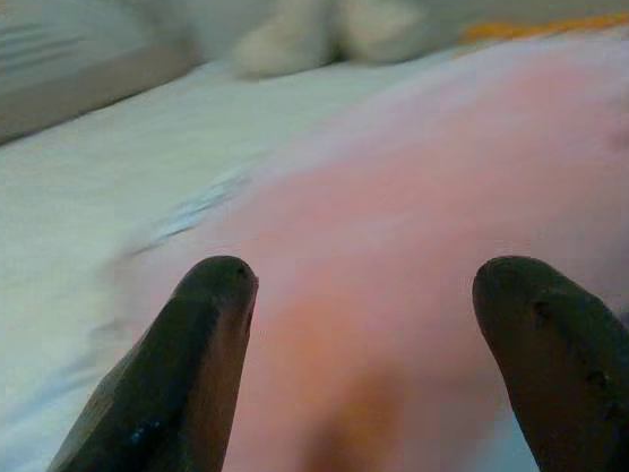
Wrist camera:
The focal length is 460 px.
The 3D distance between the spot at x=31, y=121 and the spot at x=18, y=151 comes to 9.7 cm.
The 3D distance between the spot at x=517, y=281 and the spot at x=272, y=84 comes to 98.5 cm.
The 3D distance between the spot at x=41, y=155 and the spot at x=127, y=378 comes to 90.8 cm.
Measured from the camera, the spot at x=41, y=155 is 82.8 cm away.
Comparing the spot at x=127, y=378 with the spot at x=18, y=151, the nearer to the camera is the spot at x=127, y=378.
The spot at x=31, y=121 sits 92.6 cm from the camera.
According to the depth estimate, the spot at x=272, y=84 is 100.1 cm from the camera.
